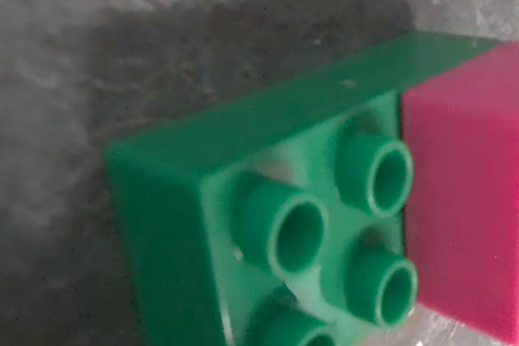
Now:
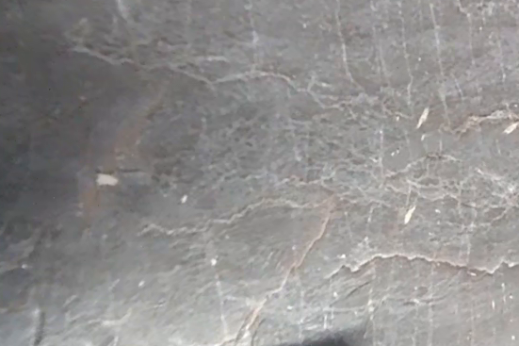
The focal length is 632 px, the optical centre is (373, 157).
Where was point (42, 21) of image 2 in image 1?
out of view
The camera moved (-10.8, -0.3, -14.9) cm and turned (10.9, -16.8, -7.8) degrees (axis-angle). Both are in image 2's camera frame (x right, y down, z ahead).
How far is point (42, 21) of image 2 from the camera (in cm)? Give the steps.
Same point in image 1: out of view, so can't triangulate
Depth ≈ 11.6 cm
